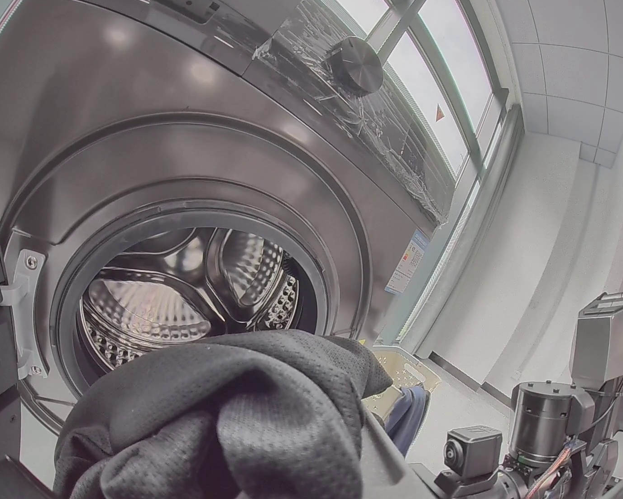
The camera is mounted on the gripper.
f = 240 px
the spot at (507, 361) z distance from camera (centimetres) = 167.8
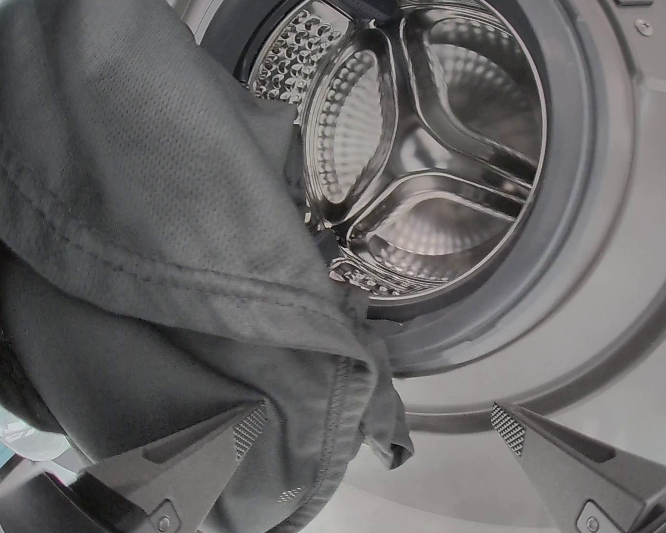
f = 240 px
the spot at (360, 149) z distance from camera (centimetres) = 42.3
